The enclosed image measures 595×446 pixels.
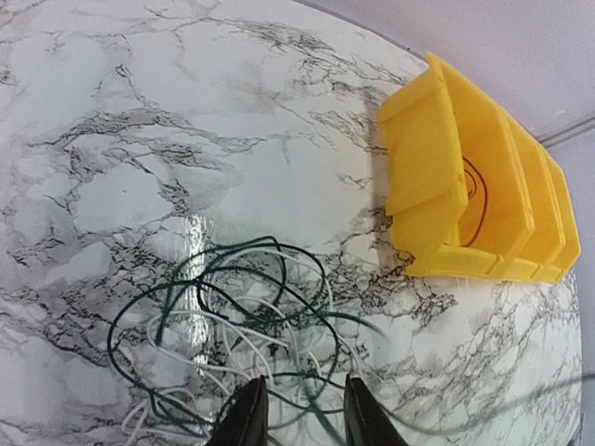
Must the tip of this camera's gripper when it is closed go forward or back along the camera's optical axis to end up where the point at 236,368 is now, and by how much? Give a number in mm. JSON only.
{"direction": "forward", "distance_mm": 73}

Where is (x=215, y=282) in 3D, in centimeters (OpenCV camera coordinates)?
(-5.1, 3.0, 17.4)

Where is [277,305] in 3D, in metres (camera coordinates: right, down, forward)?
(-0.016, 0.047, 0.189)

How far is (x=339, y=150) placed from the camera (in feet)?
0.808

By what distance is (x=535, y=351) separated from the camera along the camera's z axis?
0.350m

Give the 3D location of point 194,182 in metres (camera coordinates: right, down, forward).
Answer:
(-0.066, -0.028, 0.182)

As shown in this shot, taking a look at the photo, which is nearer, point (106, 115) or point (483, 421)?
point (106, 115)

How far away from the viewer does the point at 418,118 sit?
229 millimetres

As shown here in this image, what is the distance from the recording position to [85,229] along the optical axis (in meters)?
0.144

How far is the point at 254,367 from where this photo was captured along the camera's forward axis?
0.171 m

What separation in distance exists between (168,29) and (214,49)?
4.2 cm

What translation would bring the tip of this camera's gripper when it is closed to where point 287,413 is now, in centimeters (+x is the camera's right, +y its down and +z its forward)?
(-1.1, 6.1, 7.9)

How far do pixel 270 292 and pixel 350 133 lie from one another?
0.152m

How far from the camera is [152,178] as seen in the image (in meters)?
0.170

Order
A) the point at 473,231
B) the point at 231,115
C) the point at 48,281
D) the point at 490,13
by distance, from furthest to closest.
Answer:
the point at 490,13 > the point at 473,231 > the point at 231,115 > the point at 48,281

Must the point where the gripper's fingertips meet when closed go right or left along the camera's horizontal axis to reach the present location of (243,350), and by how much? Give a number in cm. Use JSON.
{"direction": "left", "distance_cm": 3.6}

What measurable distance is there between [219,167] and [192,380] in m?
0.129

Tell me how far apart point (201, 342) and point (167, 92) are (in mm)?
162

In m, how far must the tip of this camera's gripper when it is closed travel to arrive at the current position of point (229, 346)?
0.088

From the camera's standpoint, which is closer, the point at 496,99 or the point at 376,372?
the point at 376,372

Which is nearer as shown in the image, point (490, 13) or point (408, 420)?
point (408, 420)

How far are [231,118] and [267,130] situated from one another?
2.7 cm

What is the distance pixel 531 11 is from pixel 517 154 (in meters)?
0.258

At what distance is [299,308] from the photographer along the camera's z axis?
0.641 ft

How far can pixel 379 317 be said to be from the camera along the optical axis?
0.224 metres

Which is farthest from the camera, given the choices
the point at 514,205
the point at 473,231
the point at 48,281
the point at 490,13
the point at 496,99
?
the point at 496,99

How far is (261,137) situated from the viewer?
8.39 inches
